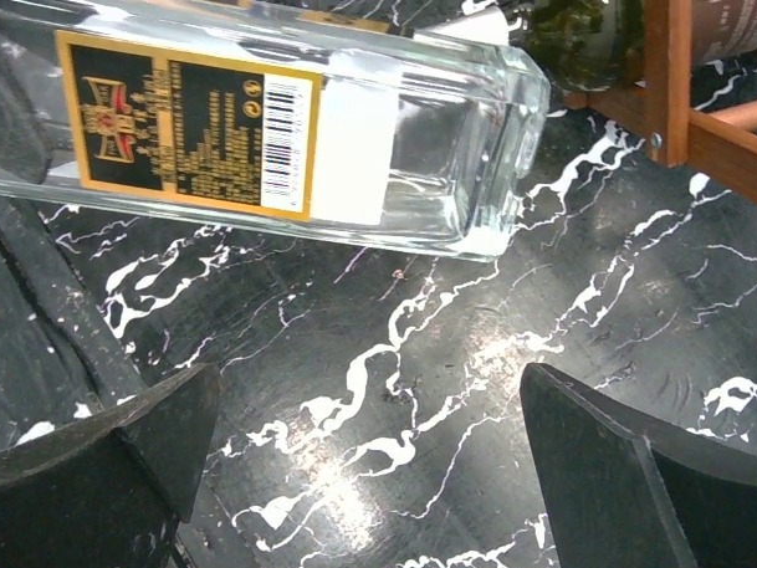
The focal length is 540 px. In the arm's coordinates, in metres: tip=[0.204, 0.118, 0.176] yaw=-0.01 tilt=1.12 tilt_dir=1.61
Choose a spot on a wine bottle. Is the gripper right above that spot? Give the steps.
Wine bottle: at (582, 40)
Spot straight below the gripper: (400, 407)
Error right in the image ~ 0.090 m
Error up in the image ~ 0.155 m
Image right, in the arm's axes = (cos(yaw), sin(yaw)) = (cos(-0.01), sin(-0.01)) = (1.000, -0.010)
Image up, in the arm's axes = (-sin(yaw), cos(yaw)) = (0.010, 1.000)
Move = error right * image right + error up * image up = 0.090 * (1.000, -0.010) + 0.155 * (0.010, 1.000) = (0.092, 0.154) m
Goal = tip + move = (0.204, 0.118) + (0.092, 0.154) = (0.296, 0.272) m
Distance to move = sqrt(0.092**2 + 0.154**2) = 0.179 m
Lined up (within 0.02 m)? 0.179 >= 0.02, so no
